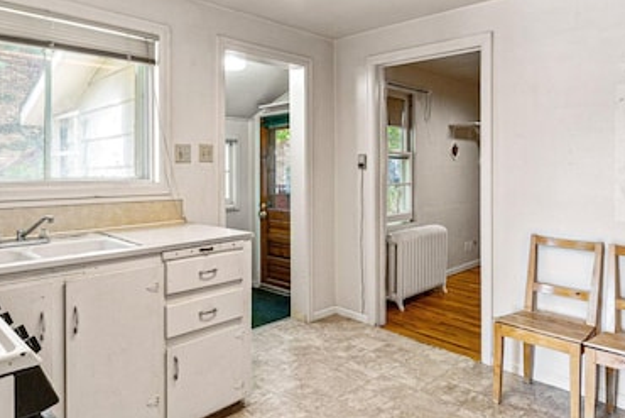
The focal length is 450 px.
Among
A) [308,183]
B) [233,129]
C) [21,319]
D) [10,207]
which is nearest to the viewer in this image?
[21,319]

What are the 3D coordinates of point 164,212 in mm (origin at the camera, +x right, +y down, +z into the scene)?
(-901, 20, 2623)

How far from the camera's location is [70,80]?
7.44 feet

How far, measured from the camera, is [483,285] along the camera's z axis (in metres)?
3.21

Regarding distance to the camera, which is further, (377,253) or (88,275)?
(377,253)

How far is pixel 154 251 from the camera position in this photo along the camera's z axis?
1927mm

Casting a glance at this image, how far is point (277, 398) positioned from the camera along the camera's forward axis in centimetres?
256

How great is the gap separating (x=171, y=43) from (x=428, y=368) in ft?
8.47

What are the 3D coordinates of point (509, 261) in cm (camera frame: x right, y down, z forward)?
(118, 31, 313)

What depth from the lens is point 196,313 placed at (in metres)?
2.12

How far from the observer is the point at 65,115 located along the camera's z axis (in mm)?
2249

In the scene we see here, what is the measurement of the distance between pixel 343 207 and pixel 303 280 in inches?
27.4

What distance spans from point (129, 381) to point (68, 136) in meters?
1.33

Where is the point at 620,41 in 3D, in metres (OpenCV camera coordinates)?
(1.59, -0.90, 2.70)

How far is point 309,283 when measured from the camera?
3.75 m

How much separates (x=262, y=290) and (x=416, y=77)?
2.78 meters

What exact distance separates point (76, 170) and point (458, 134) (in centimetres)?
474

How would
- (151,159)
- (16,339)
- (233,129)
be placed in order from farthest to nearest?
(233,129) → (151,159) → (16,339)

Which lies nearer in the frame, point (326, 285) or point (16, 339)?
point (16, 339)

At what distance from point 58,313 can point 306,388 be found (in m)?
1.56

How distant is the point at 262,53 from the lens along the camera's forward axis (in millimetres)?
3226

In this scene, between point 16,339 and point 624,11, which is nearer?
point 16,339

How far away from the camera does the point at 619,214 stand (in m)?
2.76
